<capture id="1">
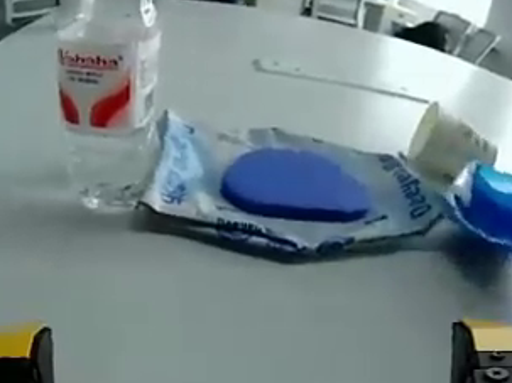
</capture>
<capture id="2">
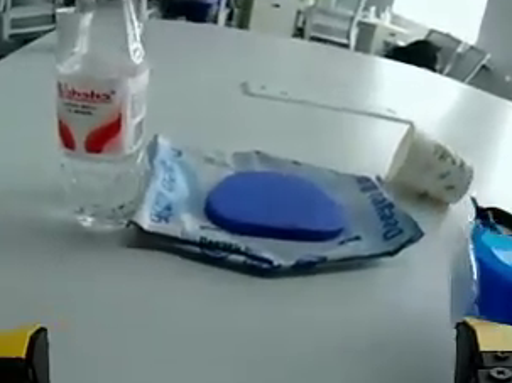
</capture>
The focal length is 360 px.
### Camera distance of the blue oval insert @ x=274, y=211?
The blue oval insert @ x=274, y=211 has a depth from the camera of 271 mm.

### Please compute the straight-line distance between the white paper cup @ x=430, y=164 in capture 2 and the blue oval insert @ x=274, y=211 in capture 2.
Measured in 3D, the distance from the white paper cup @ x=430, y=164 in capture 2 to the blue oval insert @ x=274, y=211 in capture 2 is 177 mm.

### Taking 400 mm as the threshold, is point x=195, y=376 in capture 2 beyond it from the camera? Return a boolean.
False

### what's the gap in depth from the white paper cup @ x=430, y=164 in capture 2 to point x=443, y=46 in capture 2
Behind the white paper cup @ x=430, y=164 in capture 2, at a greater camera distance, sits point x=443, y=46 in capture 2, by 2032 mm.

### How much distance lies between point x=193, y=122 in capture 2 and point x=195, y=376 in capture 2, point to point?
distance from point x=193, y=122 in capture 2 to point x=195, y=376 in capture 2 is roughly 300 mm

